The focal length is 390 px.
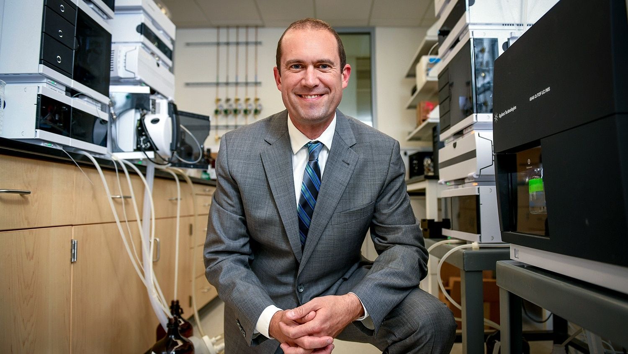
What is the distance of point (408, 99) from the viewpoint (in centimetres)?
420

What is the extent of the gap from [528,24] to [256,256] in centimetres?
112

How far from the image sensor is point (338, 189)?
1.08 m

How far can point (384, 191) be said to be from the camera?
1.14 m

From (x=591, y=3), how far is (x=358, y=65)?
396 cm

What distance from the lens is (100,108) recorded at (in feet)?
4.91

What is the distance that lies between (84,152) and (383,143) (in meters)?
1.03

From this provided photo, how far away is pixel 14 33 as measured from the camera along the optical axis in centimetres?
115

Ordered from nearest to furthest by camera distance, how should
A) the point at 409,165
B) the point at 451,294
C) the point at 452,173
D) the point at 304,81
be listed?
the point at 304,81, the point at 452,173, the point at 451,294, the point at 409,165

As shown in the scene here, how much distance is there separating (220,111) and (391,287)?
12.0 ft

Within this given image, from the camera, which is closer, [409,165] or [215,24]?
[409,165]

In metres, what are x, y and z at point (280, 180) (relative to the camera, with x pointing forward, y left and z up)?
(1.09, 0.10, -0.01)

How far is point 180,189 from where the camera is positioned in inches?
79.0

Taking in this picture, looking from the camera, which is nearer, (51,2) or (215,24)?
(51,2)

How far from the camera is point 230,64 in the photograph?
4316 millimetres

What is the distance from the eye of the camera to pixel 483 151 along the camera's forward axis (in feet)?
3.82

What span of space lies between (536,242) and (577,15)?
381mm

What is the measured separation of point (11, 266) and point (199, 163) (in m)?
1.52

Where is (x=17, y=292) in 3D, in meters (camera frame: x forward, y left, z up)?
(0.95, 0.73, -0.29)

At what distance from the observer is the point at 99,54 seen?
1.47 meters

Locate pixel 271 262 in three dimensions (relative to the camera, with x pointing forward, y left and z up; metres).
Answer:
(1.12, 0.12, -0.25)

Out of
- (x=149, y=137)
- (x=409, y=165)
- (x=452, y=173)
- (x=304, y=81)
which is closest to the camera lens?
(x=304, y=81)

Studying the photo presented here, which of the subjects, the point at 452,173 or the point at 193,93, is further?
the point at 193,93
